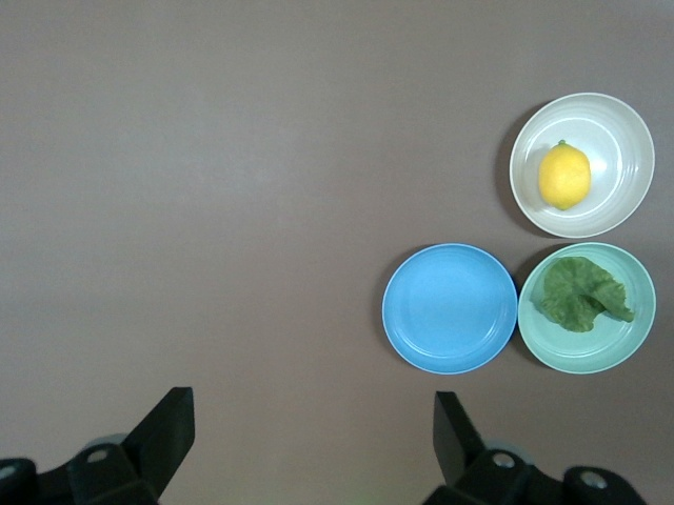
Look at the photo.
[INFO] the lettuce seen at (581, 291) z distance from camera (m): 0.599
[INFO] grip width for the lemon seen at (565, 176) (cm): 6.9
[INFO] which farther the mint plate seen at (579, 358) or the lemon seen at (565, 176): mint plate
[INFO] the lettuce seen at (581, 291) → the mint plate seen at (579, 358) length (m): 0.102
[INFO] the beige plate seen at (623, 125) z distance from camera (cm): 55.6
